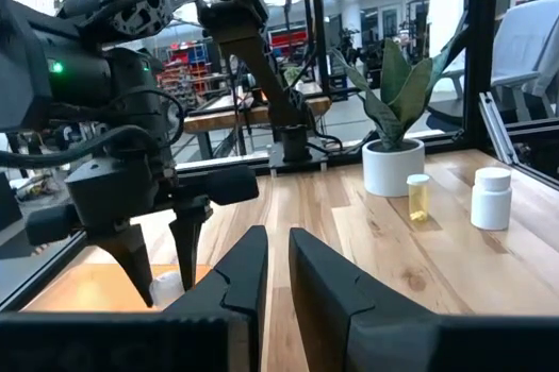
Input: sideways offset the white cap located at x=492, y=176 vs gripper
Output: right by 27.7 centimetres
Input: Does the yellowish bottle lie left or right of the jaws?
Output: right
Input: If the hand keeps moving straight where it points, how far until the fingertips are level with the white cap located at x=492, y=176?
Output: about 29.0 centimetres
Input: Give the along-axis distance from the fingertip plane to the yellowish bottle.
Output: about 33.1 centimetres
